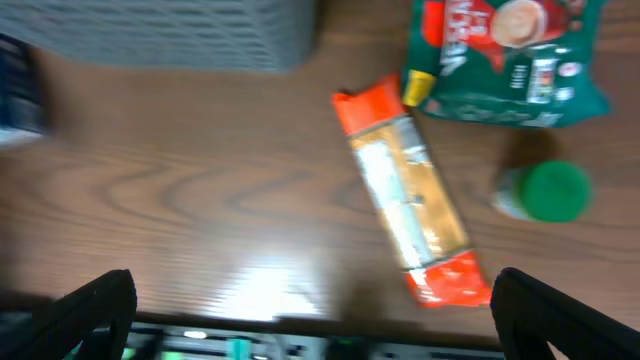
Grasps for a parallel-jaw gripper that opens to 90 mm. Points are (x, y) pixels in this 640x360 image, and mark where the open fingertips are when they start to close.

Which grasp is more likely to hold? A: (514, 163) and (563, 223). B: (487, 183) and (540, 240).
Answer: A

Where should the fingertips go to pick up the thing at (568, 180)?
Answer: [[536, 154], [541, 228]]

